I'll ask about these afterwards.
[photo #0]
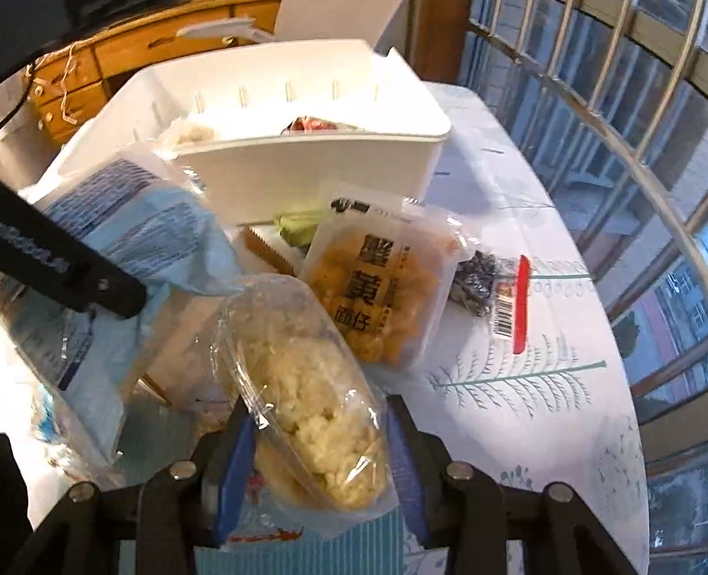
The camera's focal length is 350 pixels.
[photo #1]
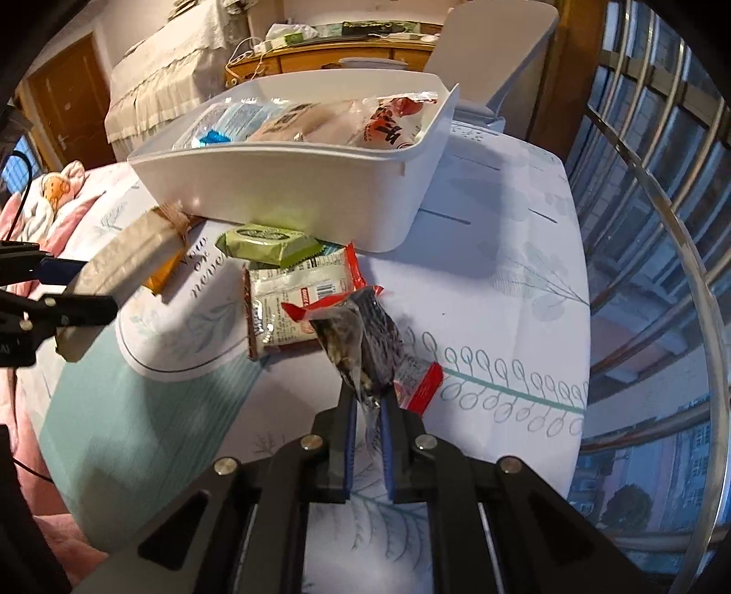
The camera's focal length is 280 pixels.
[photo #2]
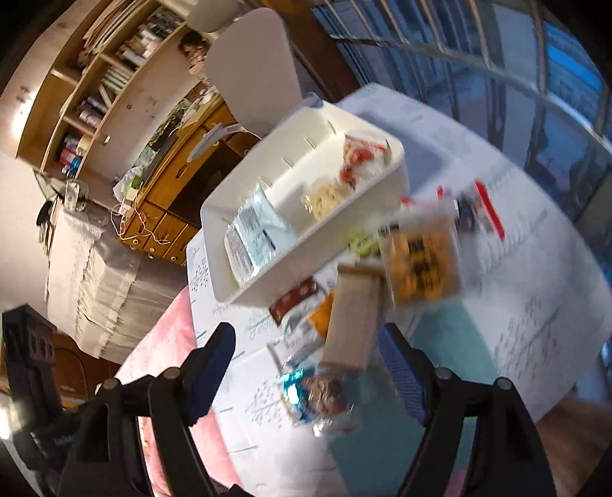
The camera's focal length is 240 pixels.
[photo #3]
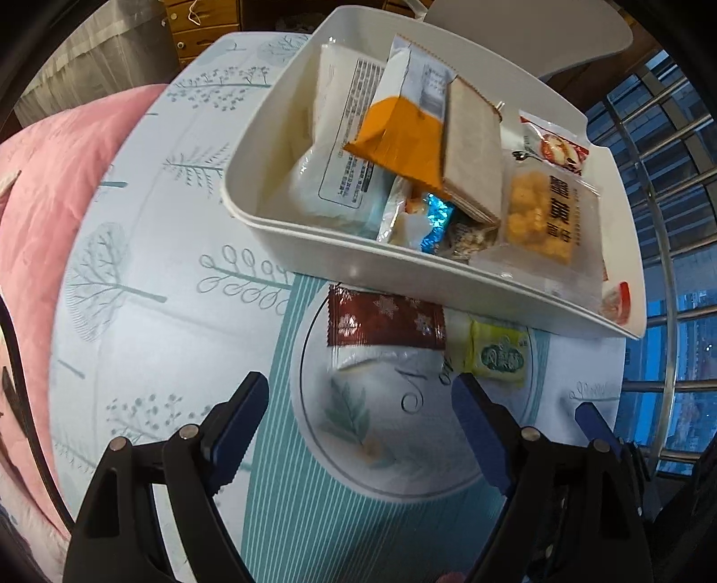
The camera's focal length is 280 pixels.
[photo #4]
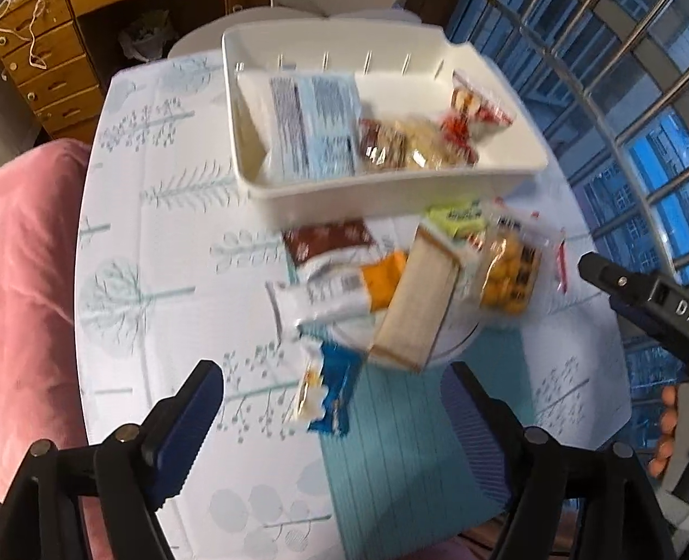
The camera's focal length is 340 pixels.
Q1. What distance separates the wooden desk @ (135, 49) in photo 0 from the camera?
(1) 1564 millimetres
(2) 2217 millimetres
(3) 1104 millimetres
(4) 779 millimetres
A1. 4

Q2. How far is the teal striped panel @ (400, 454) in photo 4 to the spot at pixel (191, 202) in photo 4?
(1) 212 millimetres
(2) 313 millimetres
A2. 2

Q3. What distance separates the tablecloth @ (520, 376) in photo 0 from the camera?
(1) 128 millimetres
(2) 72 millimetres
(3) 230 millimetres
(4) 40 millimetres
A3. 3

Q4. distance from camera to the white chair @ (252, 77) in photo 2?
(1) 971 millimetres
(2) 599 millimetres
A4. 2

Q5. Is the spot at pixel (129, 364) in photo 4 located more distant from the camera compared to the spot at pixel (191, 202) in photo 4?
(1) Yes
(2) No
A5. 2

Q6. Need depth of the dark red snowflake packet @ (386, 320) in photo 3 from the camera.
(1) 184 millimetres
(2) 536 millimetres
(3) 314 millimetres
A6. 1

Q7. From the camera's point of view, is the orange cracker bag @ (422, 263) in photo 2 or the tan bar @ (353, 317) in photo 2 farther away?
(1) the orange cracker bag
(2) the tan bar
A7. 2

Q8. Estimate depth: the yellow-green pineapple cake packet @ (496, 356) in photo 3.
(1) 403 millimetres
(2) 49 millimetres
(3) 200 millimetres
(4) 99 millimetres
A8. 3

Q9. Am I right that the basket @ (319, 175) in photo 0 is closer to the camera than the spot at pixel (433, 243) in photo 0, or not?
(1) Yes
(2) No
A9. 2

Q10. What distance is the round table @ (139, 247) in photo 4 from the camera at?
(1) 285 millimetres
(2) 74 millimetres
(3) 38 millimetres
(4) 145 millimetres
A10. 1

